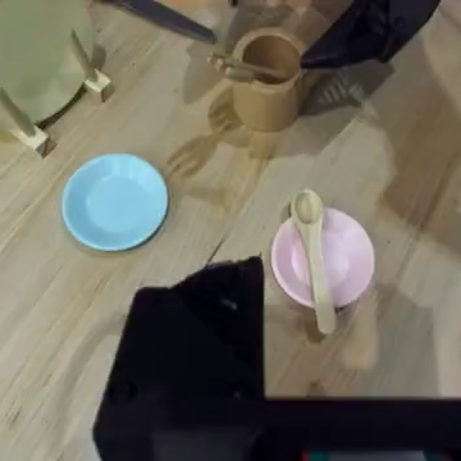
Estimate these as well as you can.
Input: How long would a straight line from the pink plate at (x=341, y=256) to the spoon at (x=311, y=256) be?
Output: 0.025 meters
Input: Measure the width of the light blue plate at (x=117, y=202) from the image.
Output: 0.080 meters
